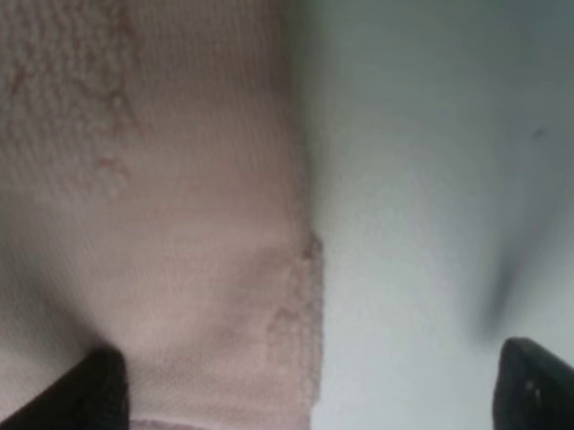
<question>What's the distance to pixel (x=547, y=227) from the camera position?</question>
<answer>0.114 metres.</answer>
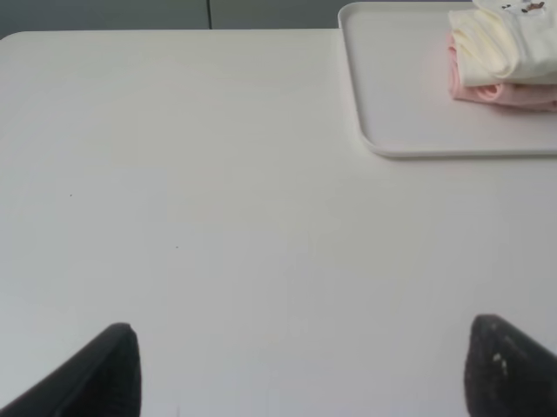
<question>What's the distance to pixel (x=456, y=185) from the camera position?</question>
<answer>0.495 metres.</answer>
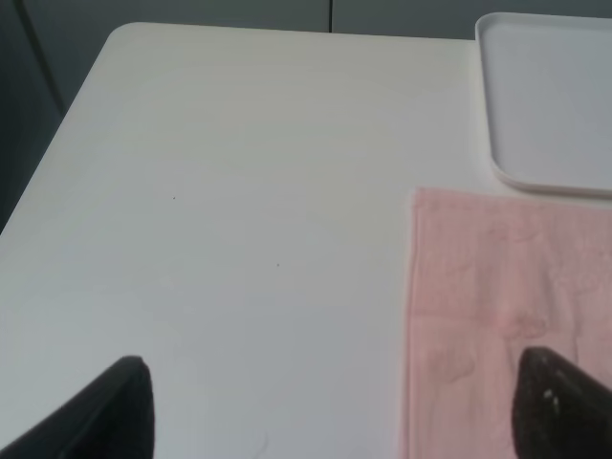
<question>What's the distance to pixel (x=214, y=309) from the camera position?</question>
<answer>0.415 metres.</answer>
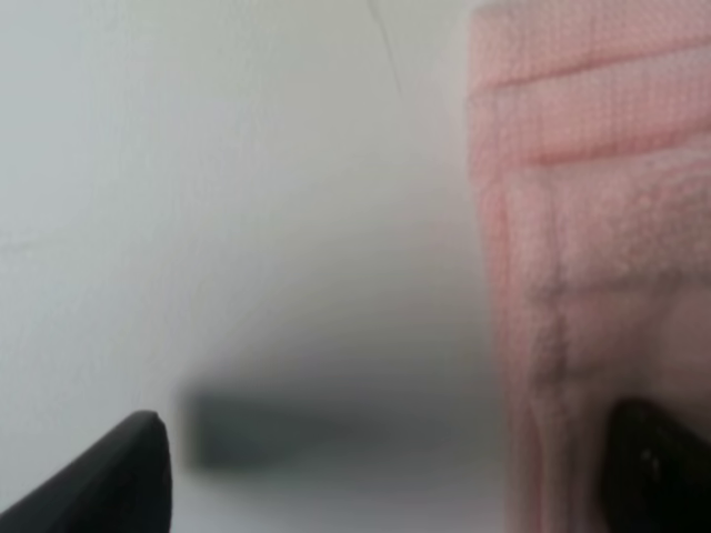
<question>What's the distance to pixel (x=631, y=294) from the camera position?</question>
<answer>0.109 metres.</answer>
